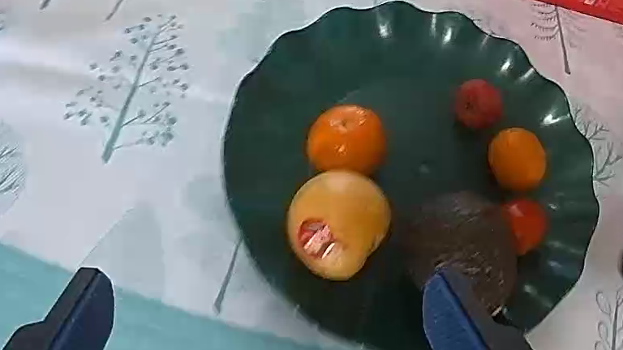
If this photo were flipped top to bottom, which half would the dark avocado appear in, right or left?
Right

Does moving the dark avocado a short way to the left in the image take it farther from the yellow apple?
No

